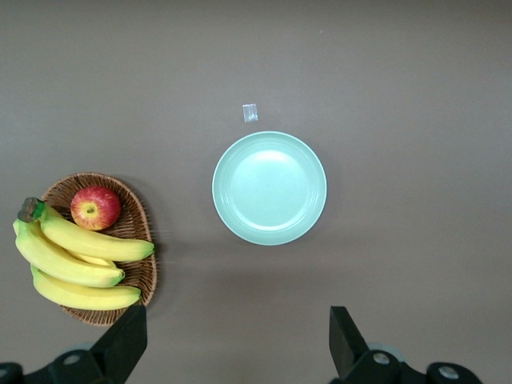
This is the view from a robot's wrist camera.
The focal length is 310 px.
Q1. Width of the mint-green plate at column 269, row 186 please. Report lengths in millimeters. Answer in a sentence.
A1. Side to side, the width of the mint-green plate at column 269, row 186 is about 197mm.

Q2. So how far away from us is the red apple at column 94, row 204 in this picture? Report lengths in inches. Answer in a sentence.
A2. The z-distance from the camera to the red apple at column 94, row 204 is 19.3in.

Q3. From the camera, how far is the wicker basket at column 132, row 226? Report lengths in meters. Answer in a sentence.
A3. The camera is separated from the wicker basket at column 132, row 226 by 0.548m.

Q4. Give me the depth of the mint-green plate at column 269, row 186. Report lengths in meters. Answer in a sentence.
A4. In this image, the depth of the mint-green plate at column 269, row 186 is roughly 0.554m.

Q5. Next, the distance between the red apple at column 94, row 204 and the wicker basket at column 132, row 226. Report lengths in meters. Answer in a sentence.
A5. From the red apple at column 94, row 204 to the wicker basket at column 132, row 226 it is 0.080m.

